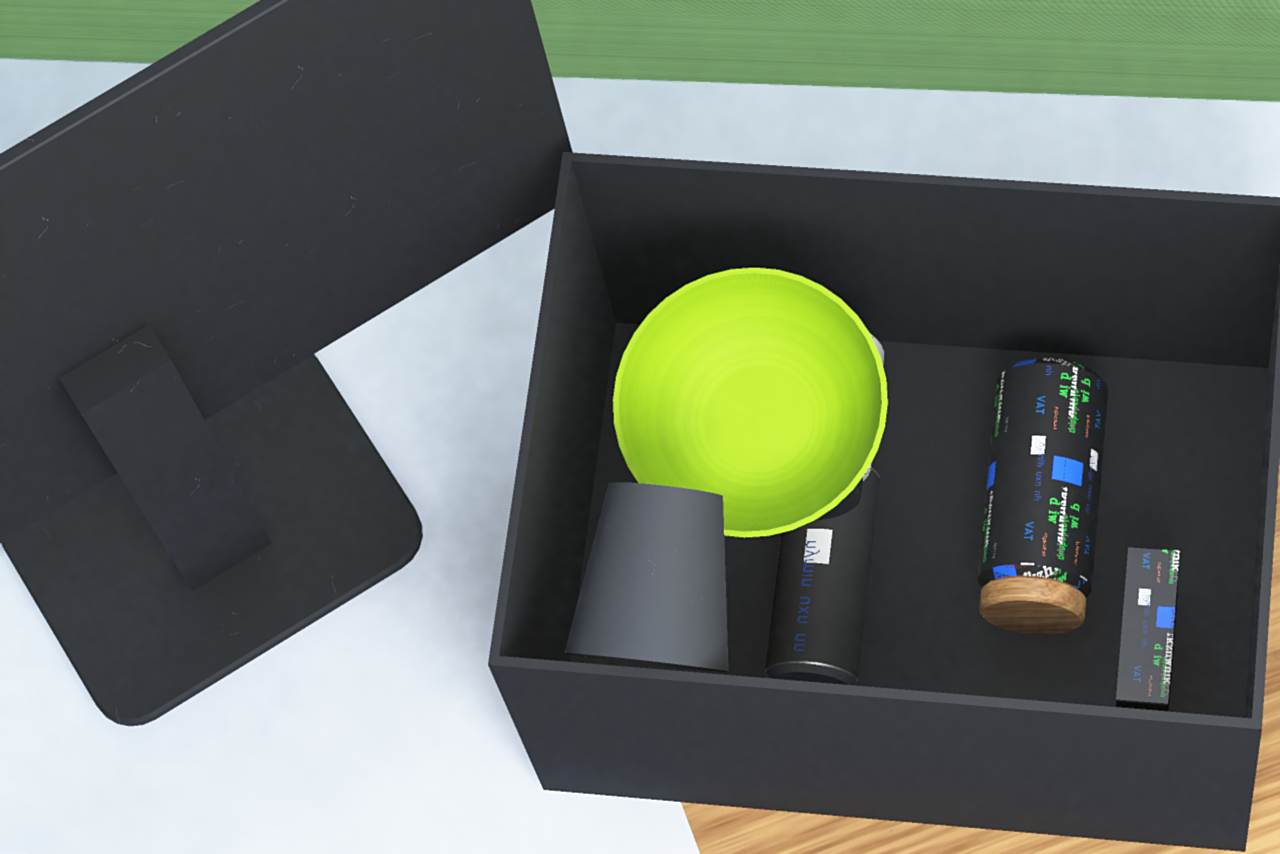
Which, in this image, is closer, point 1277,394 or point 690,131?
point 1277,394

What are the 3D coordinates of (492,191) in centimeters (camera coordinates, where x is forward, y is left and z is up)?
(210.3, 8.2, 13.1)

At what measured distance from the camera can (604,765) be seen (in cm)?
211.8

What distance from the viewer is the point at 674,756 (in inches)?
82.11

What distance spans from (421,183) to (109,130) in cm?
25.5

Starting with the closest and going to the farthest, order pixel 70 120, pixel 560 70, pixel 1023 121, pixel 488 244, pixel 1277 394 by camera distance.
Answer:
pixel 70 120
pixel 1277 394
pixel 488 244
pixel 1023 121
pixel 560 70

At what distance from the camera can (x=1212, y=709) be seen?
84.65 inches

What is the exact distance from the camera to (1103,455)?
7.274 feet

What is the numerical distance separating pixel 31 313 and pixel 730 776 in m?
0.47

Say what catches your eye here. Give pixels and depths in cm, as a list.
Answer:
- can (823, 595): 214.6 cm
- jar (1042, 496): 214.2 cm

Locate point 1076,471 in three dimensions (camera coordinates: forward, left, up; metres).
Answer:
(2.152, -0.248, -0.025)

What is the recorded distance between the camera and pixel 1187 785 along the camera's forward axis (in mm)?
2019

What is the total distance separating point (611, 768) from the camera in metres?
2.12

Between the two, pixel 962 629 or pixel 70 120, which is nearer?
pixel 70 120

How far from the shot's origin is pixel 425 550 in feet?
7.36

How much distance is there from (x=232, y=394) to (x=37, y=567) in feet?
0.69

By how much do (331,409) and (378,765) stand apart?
0.22 meters

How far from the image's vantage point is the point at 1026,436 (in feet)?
7.08
